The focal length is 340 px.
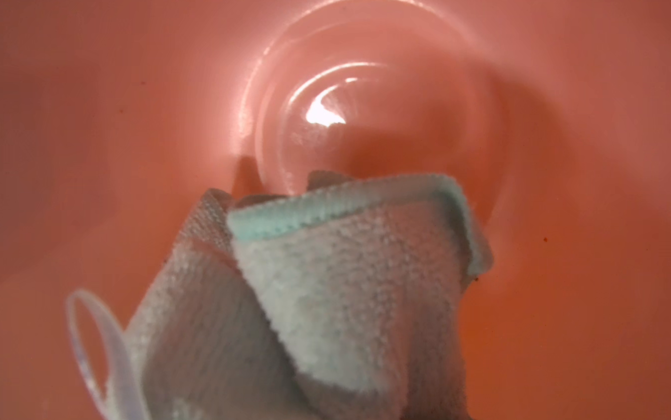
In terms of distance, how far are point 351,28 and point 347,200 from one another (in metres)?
0.059

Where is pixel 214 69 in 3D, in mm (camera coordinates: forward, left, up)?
(112, 37, 41)

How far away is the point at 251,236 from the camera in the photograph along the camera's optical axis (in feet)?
0.243

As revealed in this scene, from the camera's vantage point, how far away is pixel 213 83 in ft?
0.374

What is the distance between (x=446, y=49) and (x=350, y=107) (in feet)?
0.108

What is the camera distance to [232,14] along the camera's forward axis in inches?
4.13

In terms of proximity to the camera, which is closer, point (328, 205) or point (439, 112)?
point (328, 205)

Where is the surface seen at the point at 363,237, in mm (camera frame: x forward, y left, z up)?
(71, -6, -6)

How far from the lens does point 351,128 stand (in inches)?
4.42

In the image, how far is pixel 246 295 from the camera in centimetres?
7.7

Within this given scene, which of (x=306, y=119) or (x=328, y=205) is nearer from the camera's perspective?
(x=328, y=205)

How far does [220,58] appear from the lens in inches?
4.38

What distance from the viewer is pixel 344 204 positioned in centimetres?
7.2

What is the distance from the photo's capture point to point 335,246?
0.071 m

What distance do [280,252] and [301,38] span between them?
2.74 inches
